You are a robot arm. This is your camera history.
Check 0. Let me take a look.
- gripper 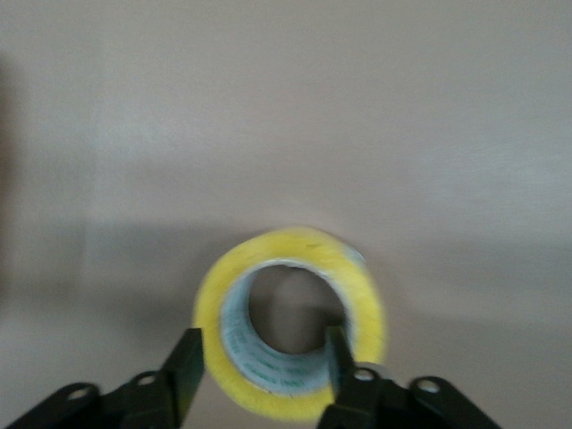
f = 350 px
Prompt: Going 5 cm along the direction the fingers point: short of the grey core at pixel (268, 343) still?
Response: yes

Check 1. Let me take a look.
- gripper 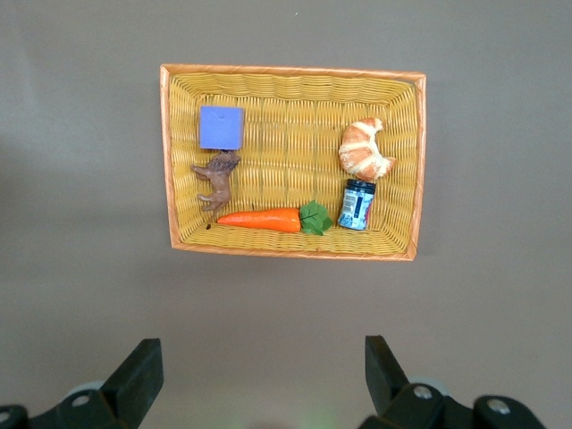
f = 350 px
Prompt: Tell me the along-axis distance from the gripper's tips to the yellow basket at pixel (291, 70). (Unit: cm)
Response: 35.6

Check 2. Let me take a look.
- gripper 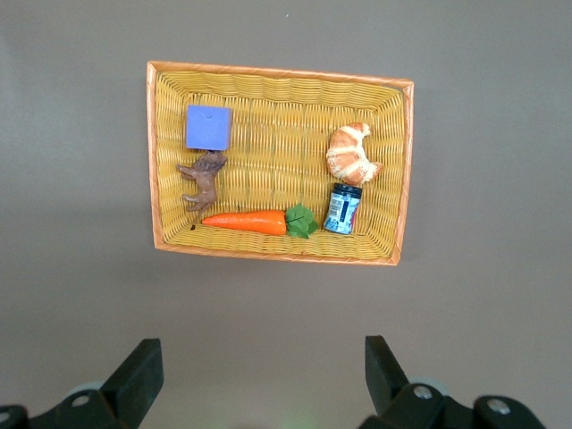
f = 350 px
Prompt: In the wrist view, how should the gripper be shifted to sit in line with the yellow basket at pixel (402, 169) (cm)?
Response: right: 19.0 / up: 8.8

